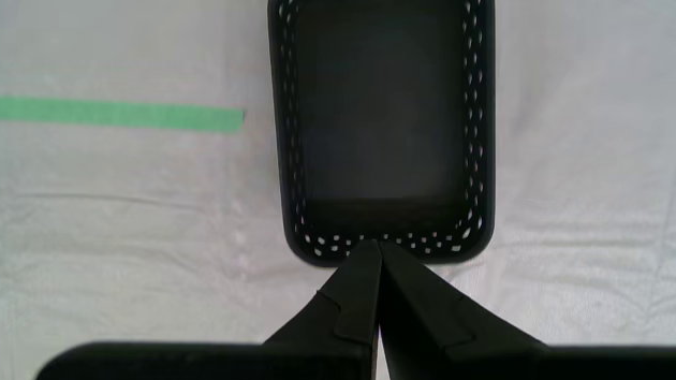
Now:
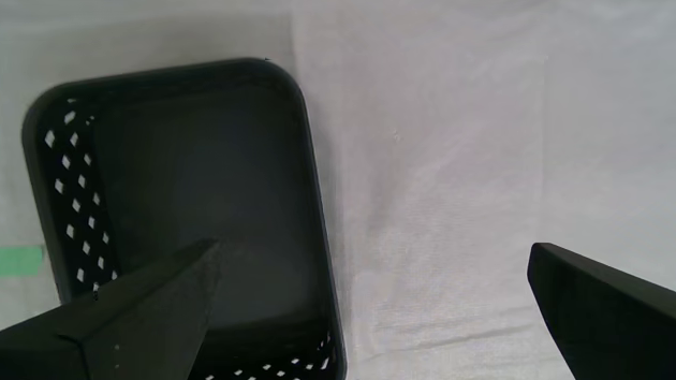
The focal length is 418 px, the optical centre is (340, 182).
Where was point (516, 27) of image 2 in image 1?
out of view
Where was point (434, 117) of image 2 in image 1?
[590, 33]
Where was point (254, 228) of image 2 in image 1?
[415, 115]
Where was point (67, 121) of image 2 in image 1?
[289, 1]
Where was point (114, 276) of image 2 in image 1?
[298, 139]
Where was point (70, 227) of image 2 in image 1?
[285, 83]
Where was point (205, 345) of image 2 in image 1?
[358, 211]
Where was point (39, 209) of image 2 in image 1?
[272, 63]
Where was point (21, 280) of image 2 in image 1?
[225, 136]
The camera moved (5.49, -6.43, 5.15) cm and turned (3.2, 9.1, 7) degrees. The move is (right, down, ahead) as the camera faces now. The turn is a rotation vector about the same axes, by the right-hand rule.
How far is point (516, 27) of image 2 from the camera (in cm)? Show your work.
In image 1: out of view, so can't triangulate
Estimated depth ≈ 27.1 cm
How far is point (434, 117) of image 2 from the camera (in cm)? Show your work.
In image 1: (590, 33)
Lens distortion: small
Without the rotation = (590, 33) rotated by (-3.2, -9.1, -7) degrees = (487, 46)
Parallax in y = 46 − 117 = -71 px
Pixels from centre = 46 − 182 = -136 px
Depth = (focal length × move down − pixels from centre × move ahead) ÷ parallax = (418 × (-6.43) − (-136) × 5.15) ÷ (-71) = (-2687.74 − (-700.4)) ÷ (-71) = -1987.34 ÷ (-71) = 28.0 cm
